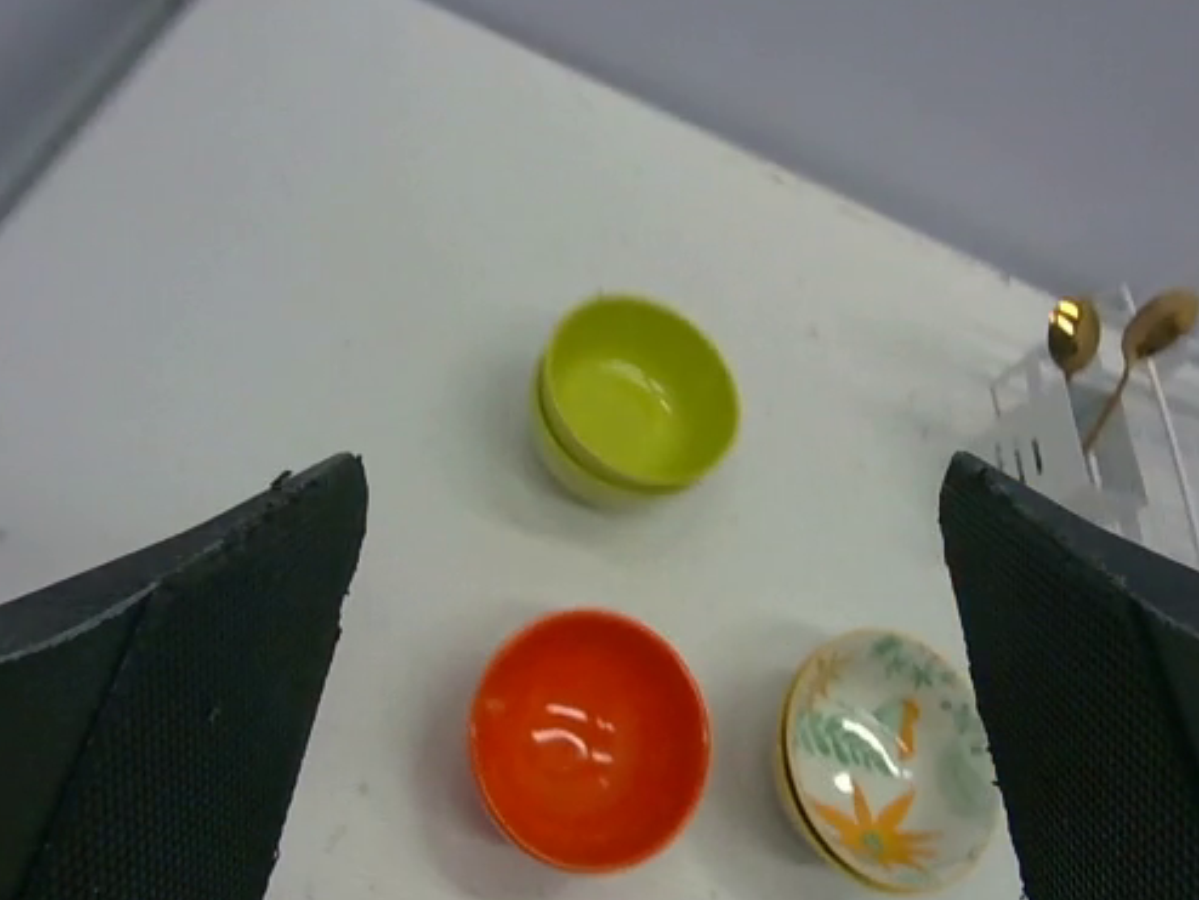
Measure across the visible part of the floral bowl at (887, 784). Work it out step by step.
Real span ≈ 12.1 cm
Opposite edges: (889, 631), (889, 891)
Span in pixels = 891 - 631 = 260 px
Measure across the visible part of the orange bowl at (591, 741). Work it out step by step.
Real span ≈ 10.8 cm
Opposite edges: (579, 612), (600, 871)
Span in pixels = √((600 - 579)² + (871 - 612)²) = 260 px
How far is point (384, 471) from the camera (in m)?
0.50
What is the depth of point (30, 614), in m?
0.09
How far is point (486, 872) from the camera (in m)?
0.42
